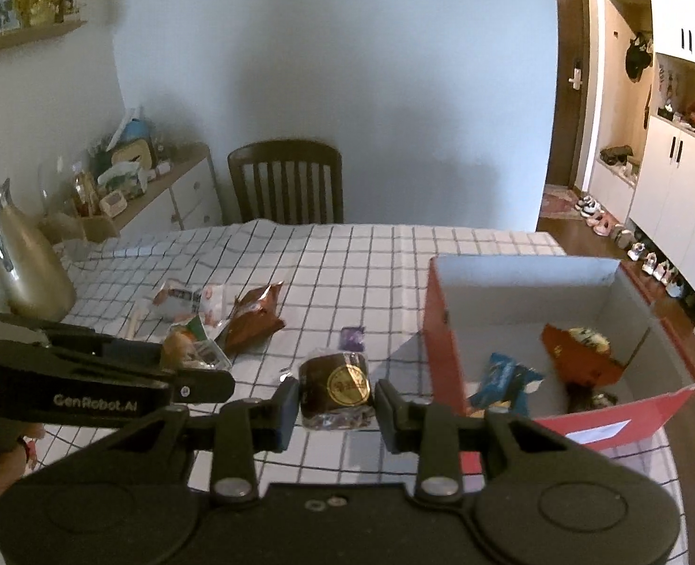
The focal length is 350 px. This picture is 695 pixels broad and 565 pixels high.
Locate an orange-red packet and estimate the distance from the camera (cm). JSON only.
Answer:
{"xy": [581, 356], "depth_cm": 30.8}

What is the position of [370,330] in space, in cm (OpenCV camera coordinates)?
(2.9, 6.1, 44.9)

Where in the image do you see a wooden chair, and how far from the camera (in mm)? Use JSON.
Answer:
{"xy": [287, 181], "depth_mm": 1235}

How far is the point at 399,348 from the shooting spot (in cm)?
42.1

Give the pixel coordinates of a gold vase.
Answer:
(25,266)

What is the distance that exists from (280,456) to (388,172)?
1096 millimetres

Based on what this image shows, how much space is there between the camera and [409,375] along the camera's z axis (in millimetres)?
387

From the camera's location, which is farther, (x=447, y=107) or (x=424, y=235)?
(x=447, y=107)

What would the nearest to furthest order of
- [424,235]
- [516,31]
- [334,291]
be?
[334,291], [424,235], [516,31]

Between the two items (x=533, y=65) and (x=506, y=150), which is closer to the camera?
(x=533, y=65)

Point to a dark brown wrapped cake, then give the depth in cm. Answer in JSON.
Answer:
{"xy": [336, 389], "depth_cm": 13.3}

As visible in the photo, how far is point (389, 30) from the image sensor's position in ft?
2.999

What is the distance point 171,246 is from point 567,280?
0.708 meters

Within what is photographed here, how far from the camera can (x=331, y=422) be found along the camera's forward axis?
0.433 feet

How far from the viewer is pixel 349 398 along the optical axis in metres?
0.130

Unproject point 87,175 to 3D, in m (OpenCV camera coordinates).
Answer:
(-0.689, -0.300, 0.720)

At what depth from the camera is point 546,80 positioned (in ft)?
3.039

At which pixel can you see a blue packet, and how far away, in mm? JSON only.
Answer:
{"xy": [504, 379], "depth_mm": 322}

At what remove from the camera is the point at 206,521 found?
1.71 inches

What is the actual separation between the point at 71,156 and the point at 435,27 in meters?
1.241

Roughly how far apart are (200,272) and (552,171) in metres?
3.011

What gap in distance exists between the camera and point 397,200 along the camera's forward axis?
1289 millimetres

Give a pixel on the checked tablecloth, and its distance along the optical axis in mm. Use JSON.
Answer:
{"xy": [369, 266], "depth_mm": 562}
